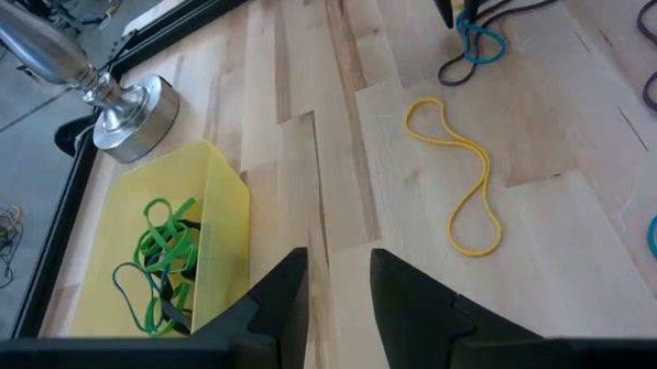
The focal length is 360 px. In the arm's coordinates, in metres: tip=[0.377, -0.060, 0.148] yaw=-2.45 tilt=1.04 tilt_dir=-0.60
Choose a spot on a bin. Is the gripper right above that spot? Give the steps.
Bin: at (222, 209)
Spot straight below the gripper: (423, 358)
Gap right in the picture: about -0.129 m
Gap up in the picture: about 0.114 m
Picture right, in the arm's axes = (cos(yaw), sin(yaw)) = (cos(-2.45), sin(-2.45)) = (-0.770, -0.638)
Picture up, in the arm's axes = (-sin(yaw), cos(yaw)) = (0.638, -0.770)
Move = gap right * picture right + gap up * picture up = -0.129 * (-0.770, -0.638) + 0.114 * (0.638, -0.770) = (0.172, -0.005) m
Goal = tip + move = (0.377, -0.060) + (0.172, -0.005) = (0.549, -0.065) m
Length of the move = sqrt(0.172^2 + (-0.005)^2) = 0.172 m
Lined up (within 0.02 m)? 0.172 >= 0.02, so no
